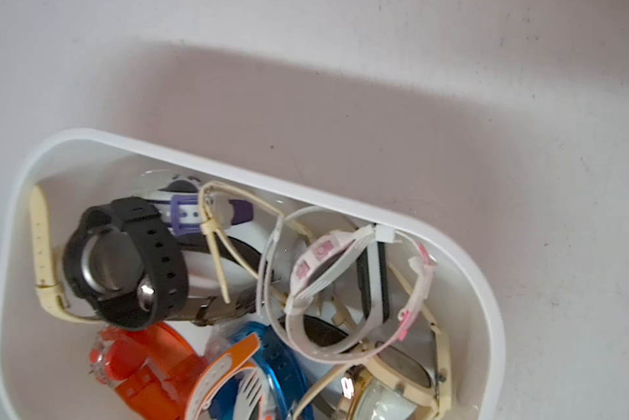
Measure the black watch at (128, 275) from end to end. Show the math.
Actual size ≈ 6.7 cm
Edges: (90, 208), (155, 322)
Size in the image = √((155 - 90)² + (322 - 208)²) = 131 px
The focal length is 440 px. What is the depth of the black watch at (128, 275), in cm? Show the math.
Distance = focal length × actual size / size in the image = 440 × 6.7 / 131 = 22.5 cm
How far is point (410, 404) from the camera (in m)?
0.227
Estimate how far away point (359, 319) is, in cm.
21.7
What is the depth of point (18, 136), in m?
0.300
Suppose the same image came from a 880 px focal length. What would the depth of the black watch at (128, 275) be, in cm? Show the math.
Distance = focal length × actual size / size in the image = 880 × 6.7 / 131 = 45.0 cm
